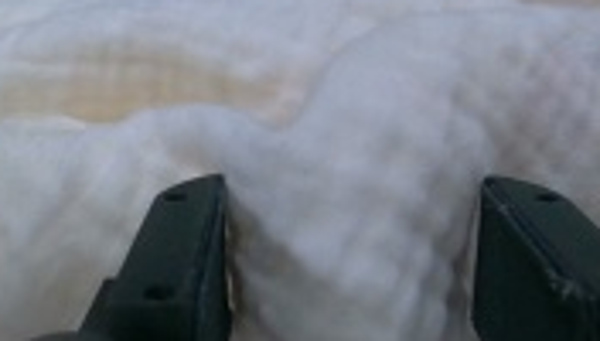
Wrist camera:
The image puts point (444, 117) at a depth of 10 centimeters.
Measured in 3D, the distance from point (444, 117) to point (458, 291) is 2 centimeters.
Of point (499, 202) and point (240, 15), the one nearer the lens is point (499, 202).
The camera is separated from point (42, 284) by 9 centimeters.
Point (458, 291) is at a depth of 10 centimeters.
